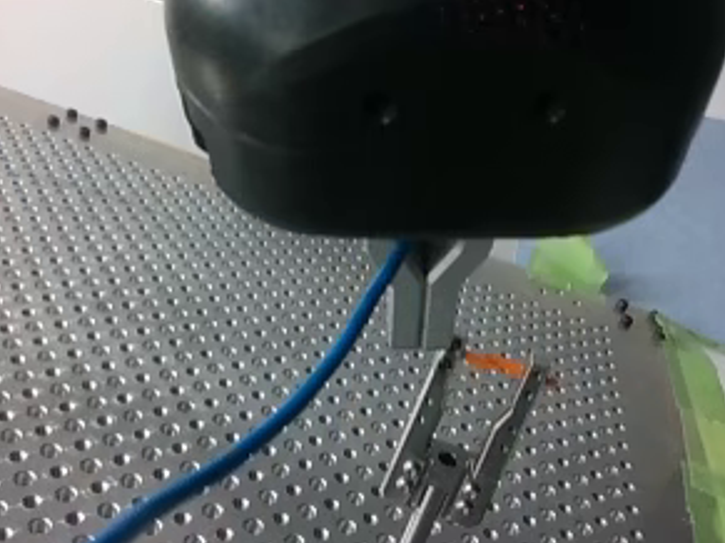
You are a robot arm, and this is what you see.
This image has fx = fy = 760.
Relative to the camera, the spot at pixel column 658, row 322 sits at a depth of 65.2 centimeters.
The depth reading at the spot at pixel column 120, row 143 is 68.7 centimeters.
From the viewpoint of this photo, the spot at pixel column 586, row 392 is 52.4 centimeters away.
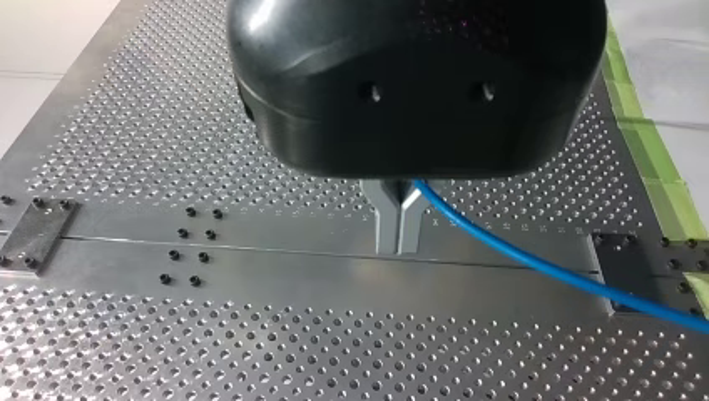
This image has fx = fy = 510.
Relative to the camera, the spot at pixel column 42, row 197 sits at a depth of 58.3 centimeters.
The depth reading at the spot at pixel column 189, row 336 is 47.7 centimeters.
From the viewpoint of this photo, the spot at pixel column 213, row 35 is 81.9 centimeters away.
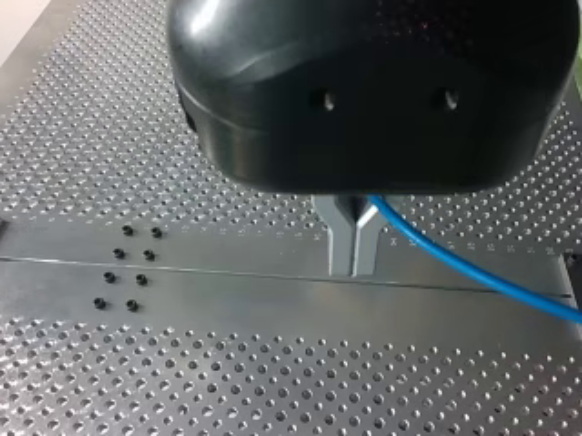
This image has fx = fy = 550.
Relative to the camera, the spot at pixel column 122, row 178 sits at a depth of 63.6 centimeters.
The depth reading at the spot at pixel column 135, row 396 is 46.0 centimeters.
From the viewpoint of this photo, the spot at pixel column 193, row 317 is 51.1 centimeters away.
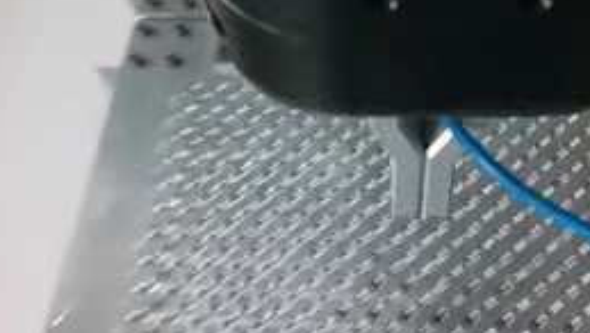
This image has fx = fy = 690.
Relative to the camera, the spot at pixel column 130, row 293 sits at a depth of 46.8 centimeters.
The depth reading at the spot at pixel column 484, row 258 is 43.4 centimeters.
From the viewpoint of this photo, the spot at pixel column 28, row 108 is 56.7 centimeters away.
